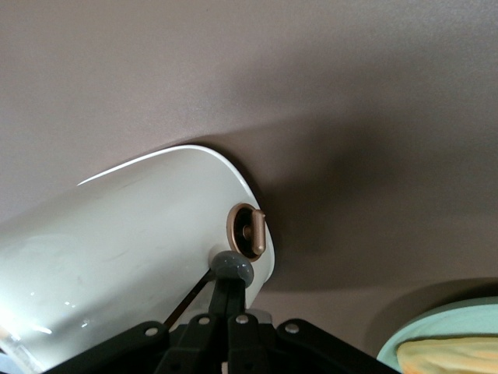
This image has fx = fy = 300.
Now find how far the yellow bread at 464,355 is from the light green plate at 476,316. Roughly 1.1 in.
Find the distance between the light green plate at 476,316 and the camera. Roughly 7.8 in.
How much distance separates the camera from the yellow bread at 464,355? Roughly 7.9 in.
